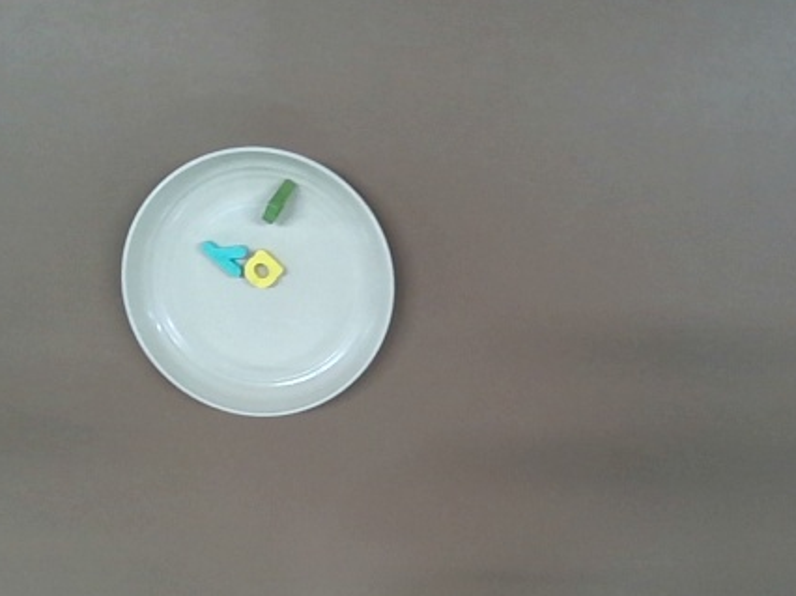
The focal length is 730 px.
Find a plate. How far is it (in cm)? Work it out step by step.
Location: (249, 350)
Edges: (122, 282), (393, 282)
Apparent span = 393 - 122 = 271 px
Actual span: about 19.8 cm
Distance from the camera = focal length * actual span / apparent span = 730 * 19.8 / 271 = 53.3 cm
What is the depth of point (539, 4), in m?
0.486
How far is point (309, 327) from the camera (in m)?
0.558
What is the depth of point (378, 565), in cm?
63.2
